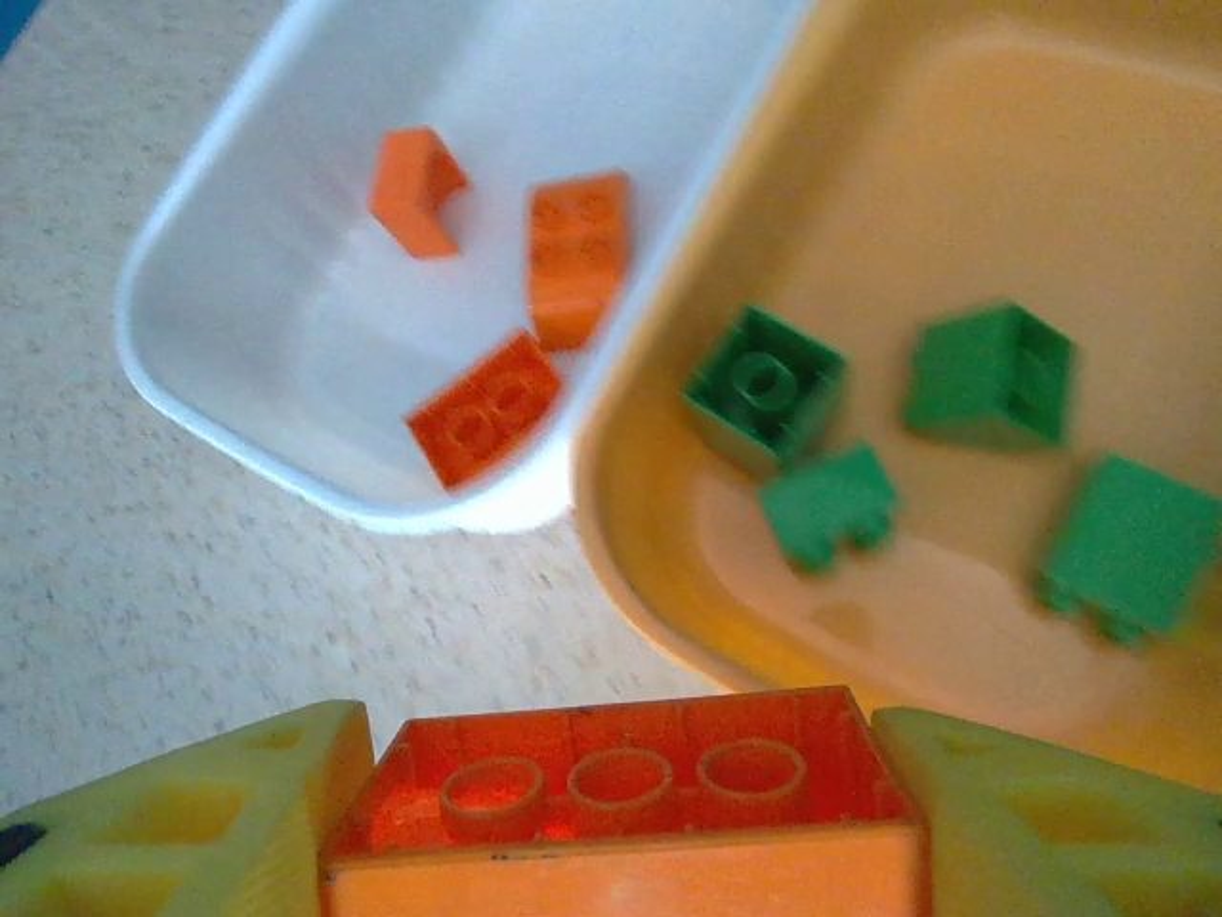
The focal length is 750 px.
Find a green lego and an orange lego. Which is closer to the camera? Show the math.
Green lego: at (766, 390), depth ≈ 19.6 cm
Orange lego: at (472, 425), depth ≈ 23.0 cm
Compare the depths: 19.6 < 23.0
Closer to the camera: green lego
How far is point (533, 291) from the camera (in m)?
0.237
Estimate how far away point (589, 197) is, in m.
0.242
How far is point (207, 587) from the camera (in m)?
0.266
